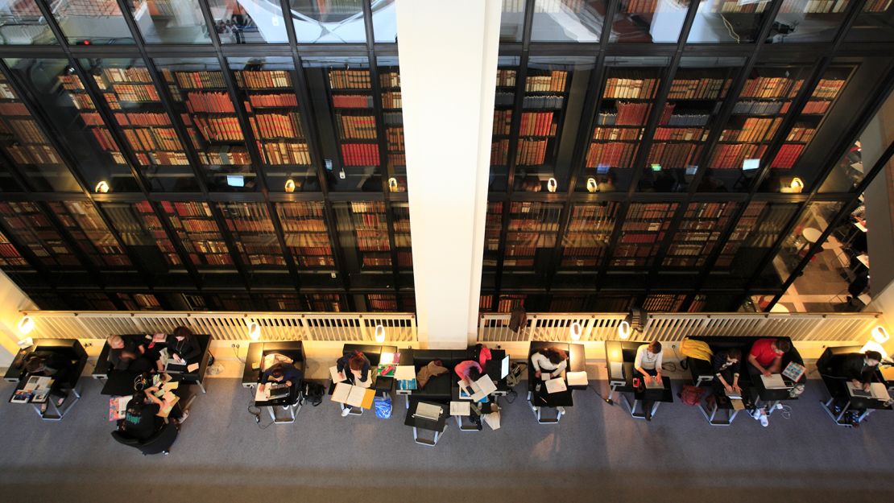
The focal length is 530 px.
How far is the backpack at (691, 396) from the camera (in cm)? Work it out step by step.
Edge pixels: (679, 392), (700, 402)
Physical size ≈ 23.7 cm
Size in the image = sqrt((700 - 679)^2 + (402 - 392)^2) = 23 px
Distance = focal length * physical size / size in the image = 530 * 23.7 / 23 = 546.1 cm
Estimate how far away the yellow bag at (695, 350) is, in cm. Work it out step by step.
Edge pixels: (678, 346), (712, 353)
Physical size ≈ 36.2 cm
Size in the image = sqrt((712 - 678)^2 + (353 - 346)^2) = 35 px
Distance = focal length * physical size / size in the image = 530 * 36.2 / 35 = 548.2 cm
